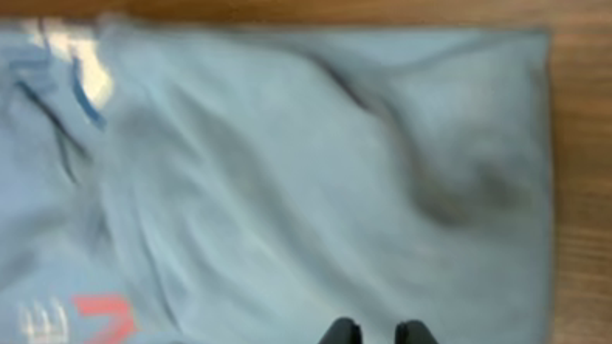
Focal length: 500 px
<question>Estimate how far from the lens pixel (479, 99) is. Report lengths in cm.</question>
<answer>21</answer>
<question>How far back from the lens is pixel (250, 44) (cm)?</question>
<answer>25</answer>
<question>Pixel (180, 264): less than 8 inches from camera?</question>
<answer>nope</answer>
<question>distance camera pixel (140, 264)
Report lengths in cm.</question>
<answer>30</answer>
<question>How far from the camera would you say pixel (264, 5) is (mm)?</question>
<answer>246</answer>
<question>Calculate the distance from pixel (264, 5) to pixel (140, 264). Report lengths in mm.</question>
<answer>160</answer>
